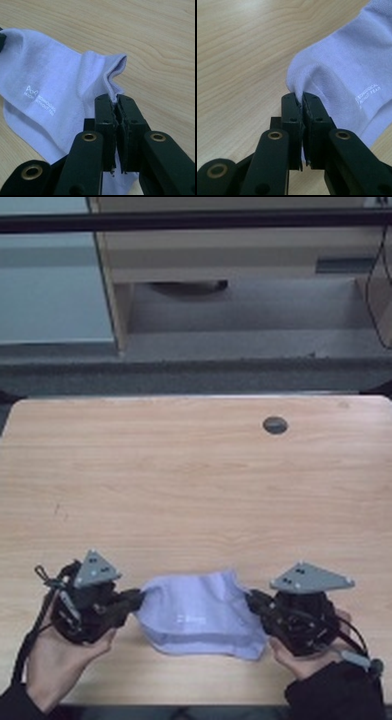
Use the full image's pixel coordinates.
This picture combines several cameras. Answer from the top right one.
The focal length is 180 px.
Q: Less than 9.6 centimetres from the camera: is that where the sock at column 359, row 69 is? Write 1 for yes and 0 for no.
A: 0
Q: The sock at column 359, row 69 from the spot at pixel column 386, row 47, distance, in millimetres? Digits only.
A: 28
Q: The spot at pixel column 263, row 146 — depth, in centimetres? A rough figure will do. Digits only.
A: 7
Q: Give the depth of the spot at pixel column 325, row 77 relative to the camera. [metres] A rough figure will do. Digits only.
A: 0.12
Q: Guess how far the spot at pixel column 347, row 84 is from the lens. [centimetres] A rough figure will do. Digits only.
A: 15
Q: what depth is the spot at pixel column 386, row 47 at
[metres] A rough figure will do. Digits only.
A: 0.16
